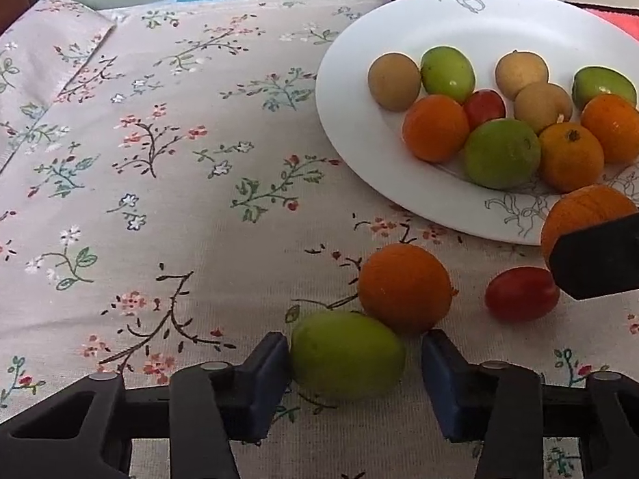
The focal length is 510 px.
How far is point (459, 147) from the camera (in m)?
0.222
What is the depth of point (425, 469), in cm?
14.6
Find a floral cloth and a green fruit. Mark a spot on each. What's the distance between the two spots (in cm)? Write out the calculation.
Floral cloth: at (128, 191), depth ≈ 22.5 cm
Green fruit: at (345, 354), depth ≈ 14.7 cm
Offset in the image plane ≈ 11.8 cm
Depth offset = 22.5 − 14.7 = 7.8 cm
Straight-line distance = √(offset in the image plane² + depth offset²) = √(11.8² + 7.8²) = 14.1 cm
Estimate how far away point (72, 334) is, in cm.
17.3
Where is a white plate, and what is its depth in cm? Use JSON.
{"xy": [478, 22], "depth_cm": 30.4}
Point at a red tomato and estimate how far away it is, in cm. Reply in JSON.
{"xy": [523, 293], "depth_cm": 17.1}
